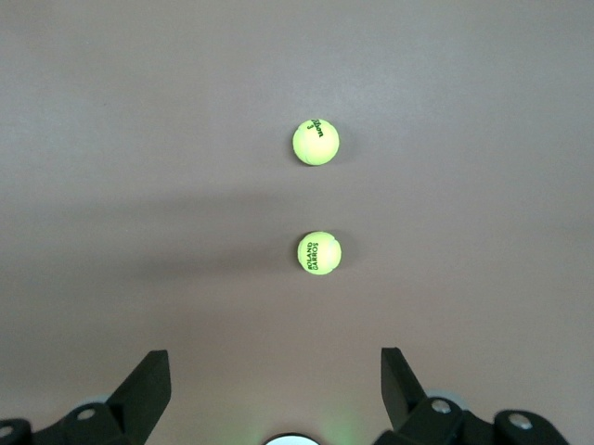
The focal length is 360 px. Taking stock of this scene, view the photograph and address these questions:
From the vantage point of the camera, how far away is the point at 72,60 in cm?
53.4

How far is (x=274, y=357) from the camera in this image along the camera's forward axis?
0.652m

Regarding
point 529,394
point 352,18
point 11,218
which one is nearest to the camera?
point 352,18

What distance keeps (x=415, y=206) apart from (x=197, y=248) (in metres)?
0.370

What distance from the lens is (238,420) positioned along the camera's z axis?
681 millimetres

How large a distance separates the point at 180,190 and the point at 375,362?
46.1 centimetres

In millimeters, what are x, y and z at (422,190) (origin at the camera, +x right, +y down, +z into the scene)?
(202, -55, 587)

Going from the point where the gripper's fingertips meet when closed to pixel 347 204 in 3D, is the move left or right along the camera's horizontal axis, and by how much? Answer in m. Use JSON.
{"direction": "right", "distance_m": 0.090}

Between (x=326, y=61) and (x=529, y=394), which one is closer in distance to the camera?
(x=326, y=61)

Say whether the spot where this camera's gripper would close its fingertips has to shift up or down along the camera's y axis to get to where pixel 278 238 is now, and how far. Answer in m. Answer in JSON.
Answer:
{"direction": "up", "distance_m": 0.035}

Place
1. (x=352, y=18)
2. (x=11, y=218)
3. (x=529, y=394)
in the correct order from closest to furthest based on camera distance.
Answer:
1. (x=352, y=18)
2. (x=11, y=218)
3. (x=529, y=394)

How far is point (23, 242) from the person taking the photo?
0.595m

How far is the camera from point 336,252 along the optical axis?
0.555m

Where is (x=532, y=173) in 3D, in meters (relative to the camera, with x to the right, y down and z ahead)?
(0.382, -0.082, 0.583)

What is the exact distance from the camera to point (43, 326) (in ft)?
2.070

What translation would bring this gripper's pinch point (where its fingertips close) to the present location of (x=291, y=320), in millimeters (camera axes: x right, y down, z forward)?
(-2, 111, 472)

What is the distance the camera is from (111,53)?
1.747 feet

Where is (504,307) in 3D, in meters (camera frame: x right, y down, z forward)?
(0.367, 0.149, 0.637)

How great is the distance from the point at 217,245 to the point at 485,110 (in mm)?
481

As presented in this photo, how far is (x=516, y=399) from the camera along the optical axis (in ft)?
2.232

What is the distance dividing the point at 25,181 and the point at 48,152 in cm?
6.3

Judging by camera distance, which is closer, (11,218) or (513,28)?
(513,28)

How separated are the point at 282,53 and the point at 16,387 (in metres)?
0.755

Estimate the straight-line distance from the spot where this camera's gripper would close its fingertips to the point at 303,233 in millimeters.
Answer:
439

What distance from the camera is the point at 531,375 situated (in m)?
0.669

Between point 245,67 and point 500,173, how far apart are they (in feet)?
1.445
